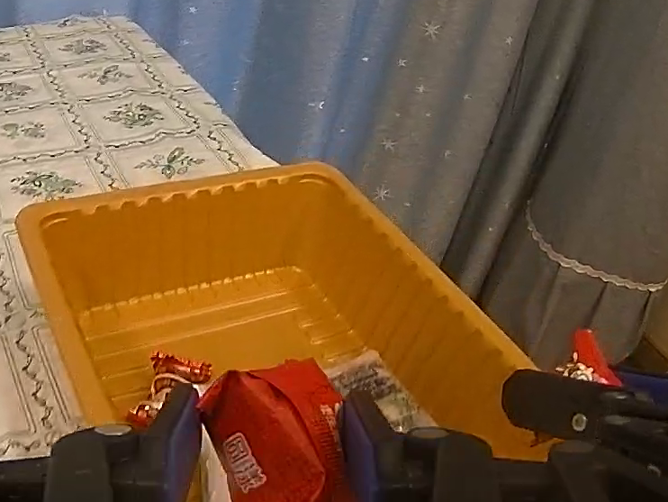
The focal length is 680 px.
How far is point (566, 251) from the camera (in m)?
1.261
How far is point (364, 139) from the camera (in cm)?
133.3
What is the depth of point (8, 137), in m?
0.529
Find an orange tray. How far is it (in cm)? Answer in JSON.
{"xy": [258, 269], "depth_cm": 44.9}
